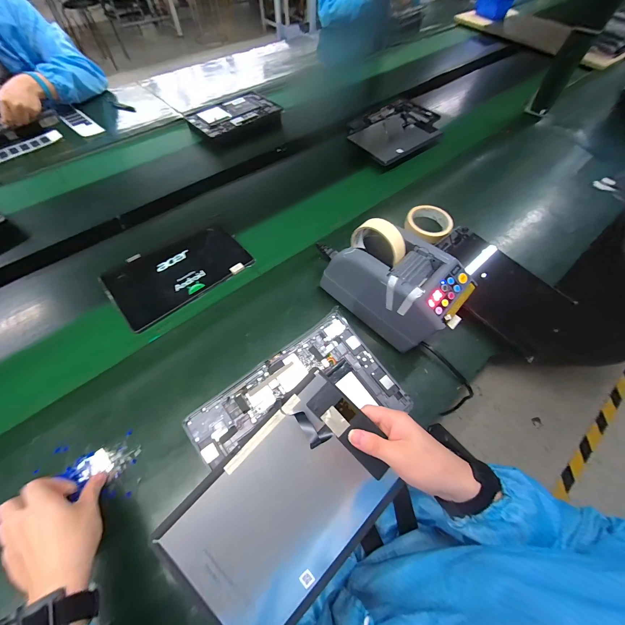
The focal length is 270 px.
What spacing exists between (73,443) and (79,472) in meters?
0.043

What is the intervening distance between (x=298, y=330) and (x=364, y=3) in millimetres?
1650

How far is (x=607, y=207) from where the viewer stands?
653 mm

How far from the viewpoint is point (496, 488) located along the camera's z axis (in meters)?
0.290

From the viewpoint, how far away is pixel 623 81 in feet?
4.114

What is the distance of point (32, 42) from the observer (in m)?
0.822

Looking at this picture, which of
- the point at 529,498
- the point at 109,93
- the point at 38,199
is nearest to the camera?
the point at 529,498

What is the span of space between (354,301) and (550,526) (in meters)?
0.351

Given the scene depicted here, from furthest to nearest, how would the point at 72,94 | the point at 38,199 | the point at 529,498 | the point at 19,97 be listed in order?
the point at 72,94
the point at 19,97
the point at 38,199
the point at 529,498

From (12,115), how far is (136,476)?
1016mm

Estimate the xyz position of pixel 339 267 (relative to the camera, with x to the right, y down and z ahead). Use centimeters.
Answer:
(4.5, -7.4, 44.7)

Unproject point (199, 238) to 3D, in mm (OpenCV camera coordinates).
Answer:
(-242, -158, 582)

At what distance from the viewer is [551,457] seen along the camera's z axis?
1021mm

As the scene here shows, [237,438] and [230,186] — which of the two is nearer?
[237,438]

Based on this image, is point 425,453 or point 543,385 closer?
point 425,453

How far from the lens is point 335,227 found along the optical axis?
1.978ft

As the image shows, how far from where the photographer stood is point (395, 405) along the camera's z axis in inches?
14.71

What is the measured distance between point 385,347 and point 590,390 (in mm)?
1279

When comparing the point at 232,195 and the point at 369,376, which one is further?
the point at 232,195

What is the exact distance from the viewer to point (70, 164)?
70.8 centimetres

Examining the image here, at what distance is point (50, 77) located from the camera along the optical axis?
2.615 feet

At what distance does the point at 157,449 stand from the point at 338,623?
1.010ft

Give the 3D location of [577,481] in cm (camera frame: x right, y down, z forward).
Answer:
(95.5, 61.2, 98.4)
